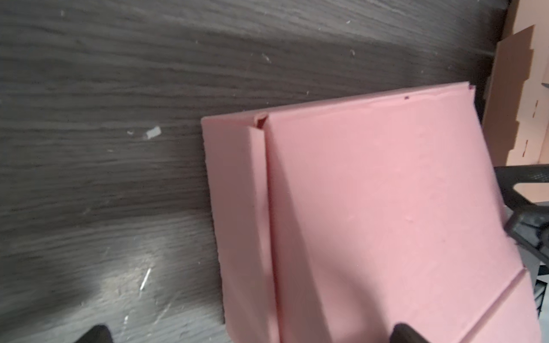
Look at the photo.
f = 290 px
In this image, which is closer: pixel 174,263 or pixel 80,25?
Pixel 80,25.
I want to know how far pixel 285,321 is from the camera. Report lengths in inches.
3.9 inches.
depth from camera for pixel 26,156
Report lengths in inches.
3.3 inches.
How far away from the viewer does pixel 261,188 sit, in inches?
3.7 inches.
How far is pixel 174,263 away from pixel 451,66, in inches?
9.7 inches.
